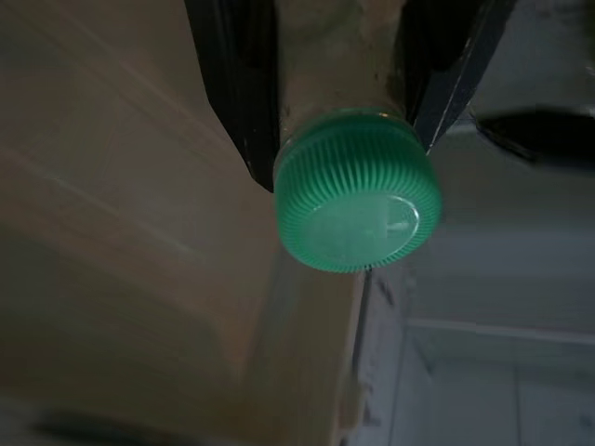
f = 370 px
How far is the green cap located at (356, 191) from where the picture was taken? 61 millimeters
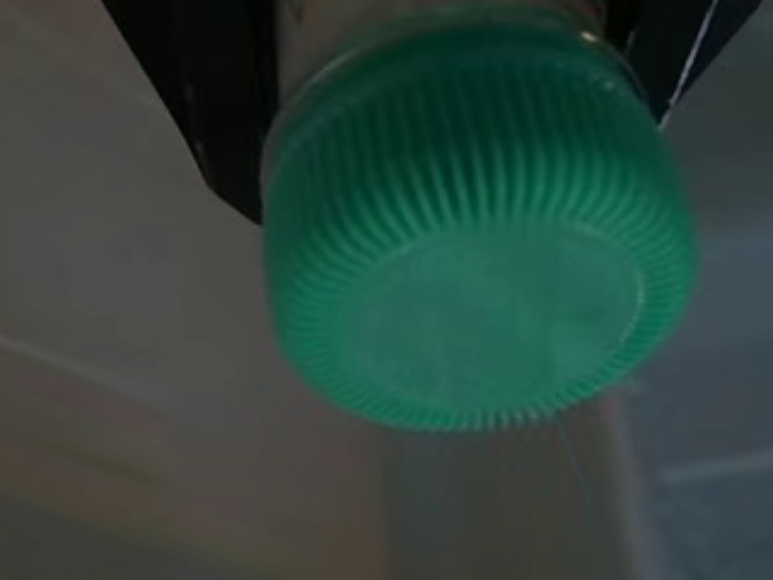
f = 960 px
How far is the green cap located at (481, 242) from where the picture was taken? 65 millimeters
